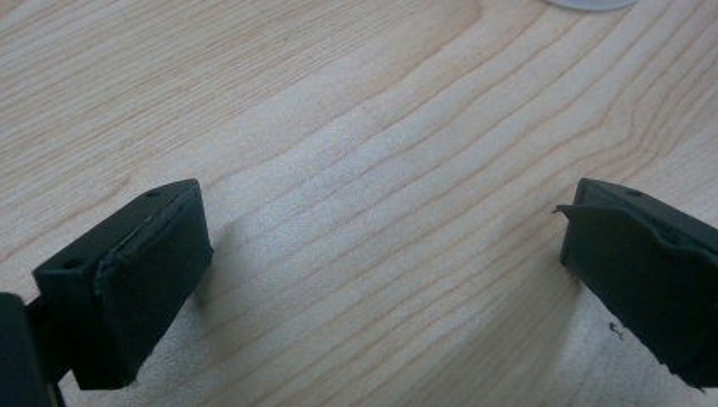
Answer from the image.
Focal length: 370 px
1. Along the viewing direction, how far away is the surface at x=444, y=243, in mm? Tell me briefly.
The depth of the surface at x=444, y=243 is 99 mm.
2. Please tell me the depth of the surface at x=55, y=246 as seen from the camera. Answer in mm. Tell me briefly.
Relative to the camera, the surface at x=55, y=246 sits at a depth of 98 mm.
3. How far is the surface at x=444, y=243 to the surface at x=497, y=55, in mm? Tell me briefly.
From the surface at x=444, y=243 to the surface at x=497, y=55 it is 69 mm.
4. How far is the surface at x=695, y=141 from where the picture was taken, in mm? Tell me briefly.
The estimated depth of the surface at x=695, y=141 from the camera is 111 mm.
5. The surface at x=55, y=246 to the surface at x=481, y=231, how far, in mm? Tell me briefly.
Measured in 3D, the distance from the surface at x=55, y=246 to the surface at x=481, y=231 is 115 mm.
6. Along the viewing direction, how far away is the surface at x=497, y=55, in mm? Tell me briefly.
From the lens, the surface at x=497, y=55 is about 123 mm away.
